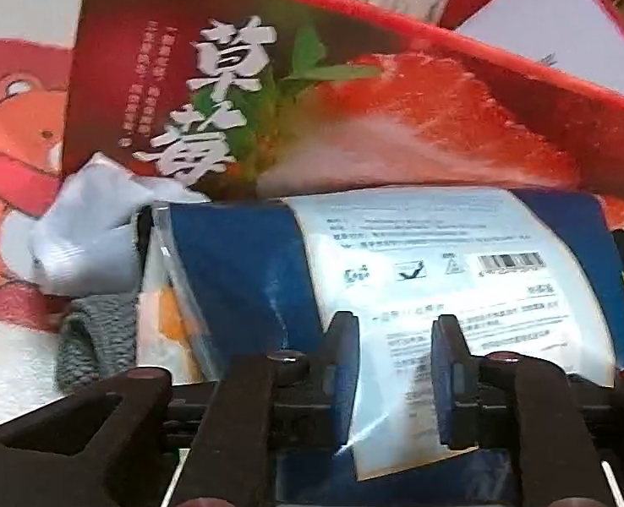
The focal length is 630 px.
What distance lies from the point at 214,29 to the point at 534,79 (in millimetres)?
130

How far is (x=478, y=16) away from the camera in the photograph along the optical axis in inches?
17.63

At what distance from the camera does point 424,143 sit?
0.854ft

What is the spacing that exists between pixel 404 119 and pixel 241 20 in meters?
0.080

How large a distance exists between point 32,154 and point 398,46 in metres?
0.177

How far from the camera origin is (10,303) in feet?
0.748

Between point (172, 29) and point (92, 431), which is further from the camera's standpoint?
point (172, 29)

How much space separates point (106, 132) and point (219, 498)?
8.08 inches

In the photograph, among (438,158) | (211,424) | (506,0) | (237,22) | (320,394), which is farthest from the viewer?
(506,0)

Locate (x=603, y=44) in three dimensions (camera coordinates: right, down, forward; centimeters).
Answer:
(18.0, -12.8, 34.3)

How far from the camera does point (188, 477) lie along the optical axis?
0.237ft

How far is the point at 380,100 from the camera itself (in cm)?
24.1

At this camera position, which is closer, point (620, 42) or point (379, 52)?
point (379, 52)

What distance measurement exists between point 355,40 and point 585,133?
0.122 meters

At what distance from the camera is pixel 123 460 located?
0.253ft

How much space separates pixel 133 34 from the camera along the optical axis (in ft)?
0.687

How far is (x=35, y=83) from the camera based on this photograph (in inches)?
11.91

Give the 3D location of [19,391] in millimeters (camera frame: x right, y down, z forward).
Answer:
(-108, 52, 209)

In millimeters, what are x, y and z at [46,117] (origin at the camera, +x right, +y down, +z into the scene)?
(-135, -64, 291)

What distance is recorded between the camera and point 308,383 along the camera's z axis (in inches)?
4.35

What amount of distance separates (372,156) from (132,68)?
4.22 inches

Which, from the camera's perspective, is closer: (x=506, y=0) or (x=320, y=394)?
(x=320, y=394)

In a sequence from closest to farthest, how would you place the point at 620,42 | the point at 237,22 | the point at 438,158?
the point at 237,22 → the point at 438,158 → the point at 620,42
